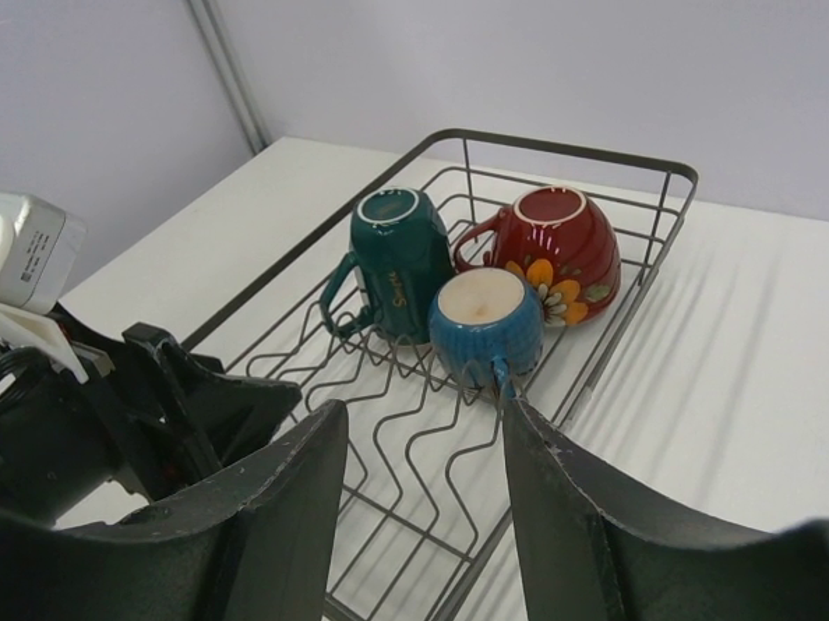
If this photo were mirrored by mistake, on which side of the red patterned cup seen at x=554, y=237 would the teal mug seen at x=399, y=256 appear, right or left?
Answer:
right
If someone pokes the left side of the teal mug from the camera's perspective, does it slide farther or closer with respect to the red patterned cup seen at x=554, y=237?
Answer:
closer
